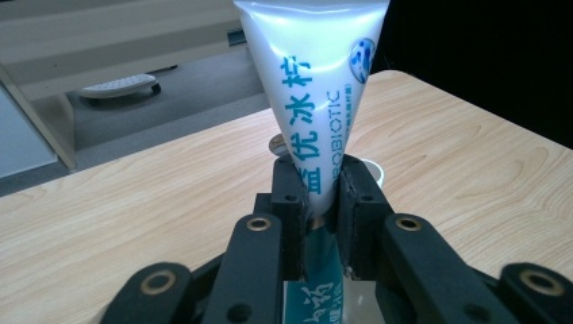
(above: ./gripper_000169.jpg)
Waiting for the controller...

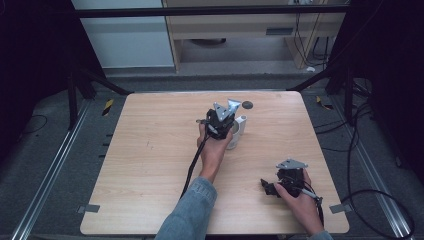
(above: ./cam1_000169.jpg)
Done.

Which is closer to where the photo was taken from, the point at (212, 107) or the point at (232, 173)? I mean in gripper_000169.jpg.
The nearer one is the point at (232, 173).
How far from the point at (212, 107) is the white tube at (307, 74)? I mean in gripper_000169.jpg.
Close to 162.6 centimeters.
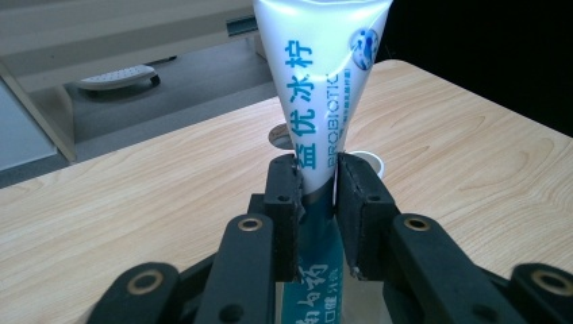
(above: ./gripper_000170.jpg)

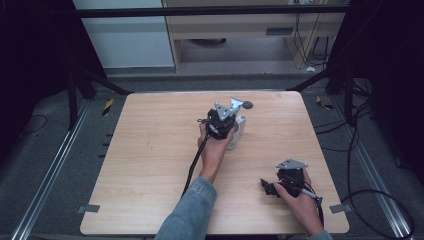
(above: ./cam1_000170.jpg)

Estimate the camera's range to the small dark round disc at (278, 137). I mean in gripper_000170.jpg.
It's about 33.5 centimeters away.
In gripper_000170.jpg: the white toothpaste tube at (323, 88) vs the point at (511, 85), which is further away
the point at (511, 85)
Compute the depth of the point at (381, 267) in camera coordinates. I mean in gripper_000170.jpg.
7.7 centimeters, roughly.
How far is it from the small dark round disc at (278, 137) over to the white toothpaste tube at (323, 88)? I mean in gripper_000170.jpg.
Close to 25.7 centimeters.
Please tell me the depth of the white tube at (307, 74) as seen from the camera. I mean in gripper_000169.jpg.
Depth: 7.6 centimeters.
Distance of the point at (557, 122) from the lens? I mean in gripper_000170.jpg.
103.6 centimeters, roughly.
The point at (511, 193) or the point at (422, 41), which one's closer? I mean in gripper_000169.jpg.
It's the point at (511, 193).
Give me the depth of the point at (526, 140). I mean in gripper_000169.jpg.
Estimated at 32.7 centimeters.
